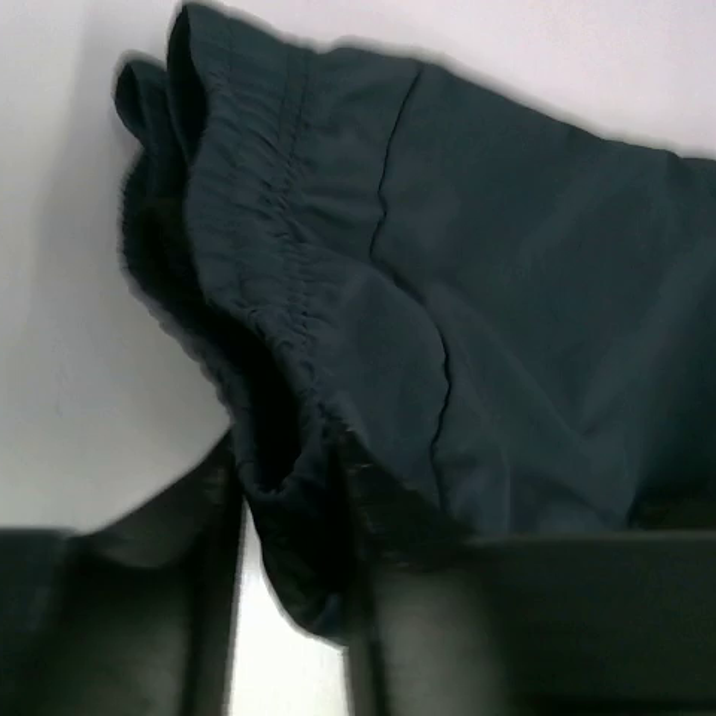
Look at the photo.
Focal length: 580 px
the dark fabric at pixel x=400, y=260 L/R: Right.
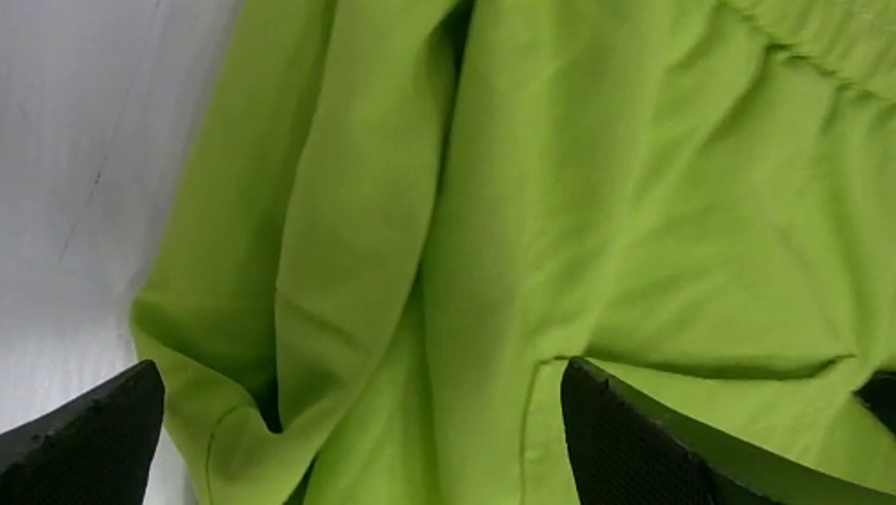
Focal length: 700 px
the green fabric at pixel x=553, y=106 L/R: Right.
